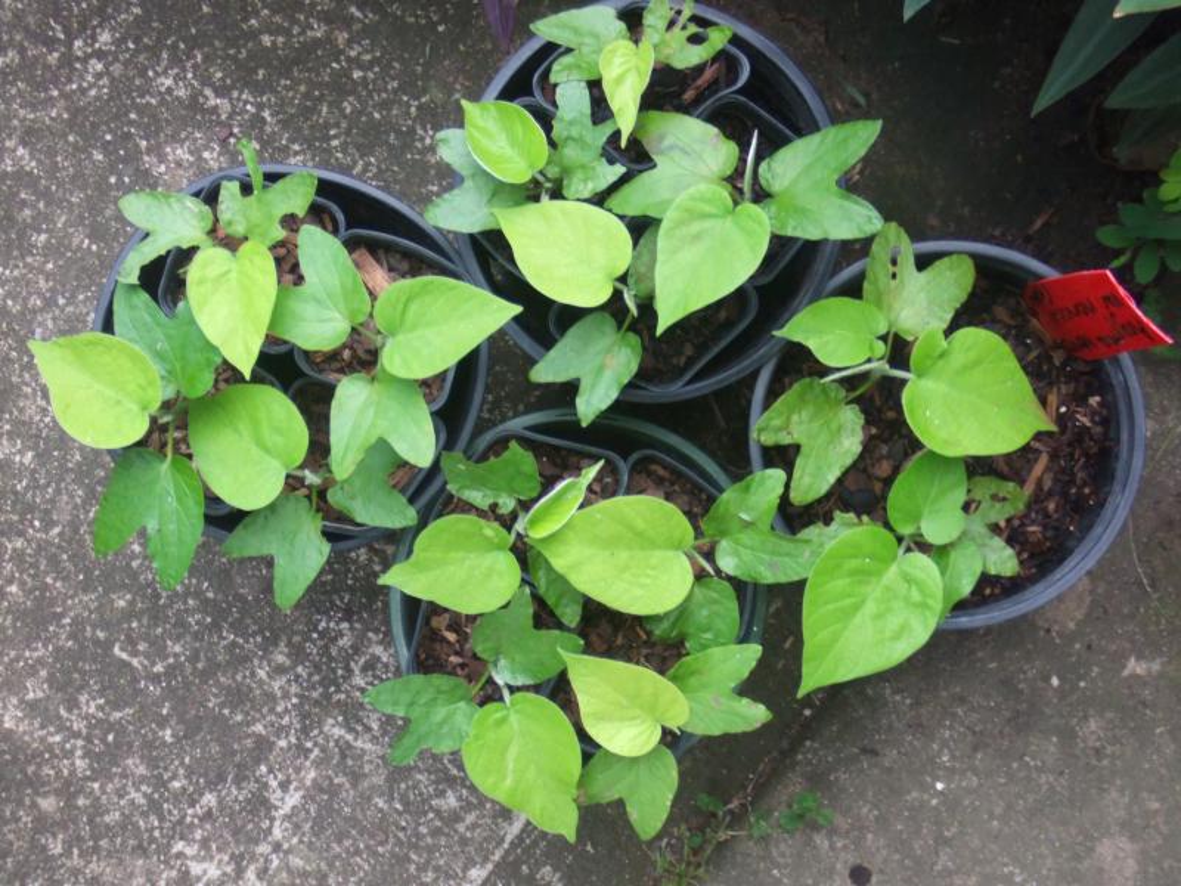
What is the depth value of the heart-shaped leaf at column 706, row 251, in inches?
30.2

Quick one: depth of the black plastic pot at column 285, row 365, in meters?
0.882

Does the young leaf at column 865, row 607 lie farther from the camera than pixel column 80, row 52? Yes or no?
No

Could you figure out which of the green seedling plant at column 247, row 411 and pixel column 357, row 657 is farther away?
pixel column 357, row 657

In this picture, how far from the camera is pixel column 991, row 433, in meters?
0.787

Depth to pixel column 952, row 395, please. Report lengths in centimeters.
79.8

